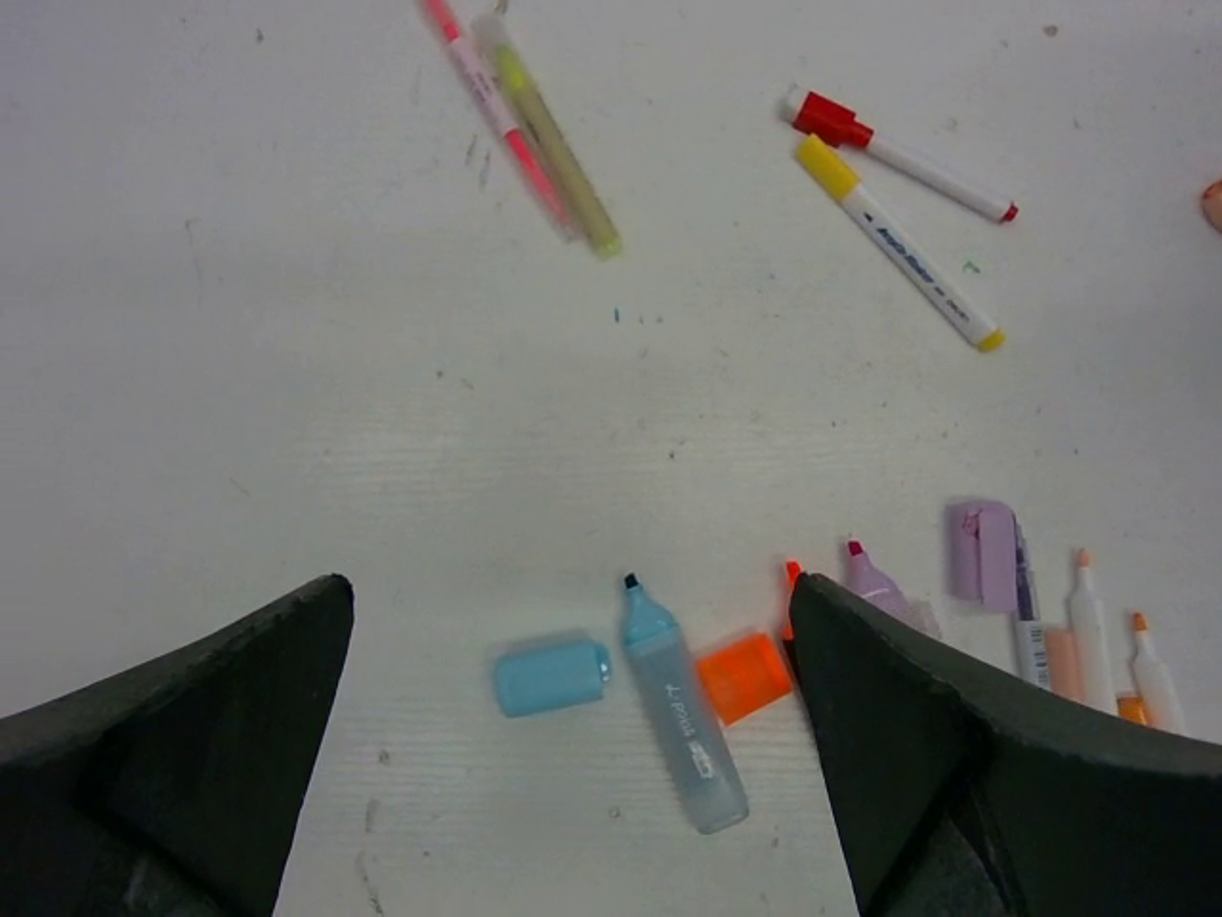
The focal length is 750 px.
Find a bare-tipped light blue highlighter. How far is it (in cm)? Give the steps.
Location: (678, 705)
Opposite edges: (625, 577), (724, 828)
Span in the image = sqrt((724 - 625)**2 + (828 - 577)**2) = 270 px
Real span ~ 10.2 cm
Distance from the camera = focal length * real span / span in the image = 750 * 10.2 / 270 = 28.3 cm
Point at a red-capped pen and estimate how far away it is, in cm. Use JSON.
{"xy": [919, 169], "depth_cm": 32.4}
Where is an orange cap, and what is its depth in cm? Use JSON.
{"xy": [741, 677], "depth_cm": 28.8}
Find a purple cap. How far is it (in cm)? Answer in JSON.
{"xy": [986, 554], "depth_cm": 29.5}
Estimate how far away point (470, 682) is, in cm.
29.4
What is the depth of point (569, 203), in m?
0.315
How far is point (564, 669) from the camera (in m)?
0.280
